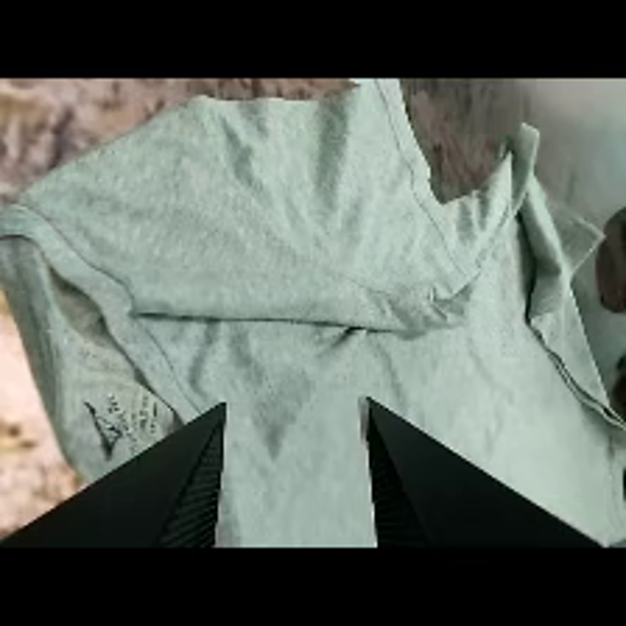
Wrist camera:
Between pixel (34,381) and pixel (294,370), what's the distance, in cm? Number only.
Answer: 14.7
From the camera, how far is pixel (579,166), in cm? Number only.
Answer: 76.8
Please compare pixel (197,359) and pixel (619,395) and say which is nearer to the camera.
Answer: pixel (197,359)
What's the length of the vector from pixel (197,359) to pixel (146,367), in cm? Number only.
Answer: 3.1
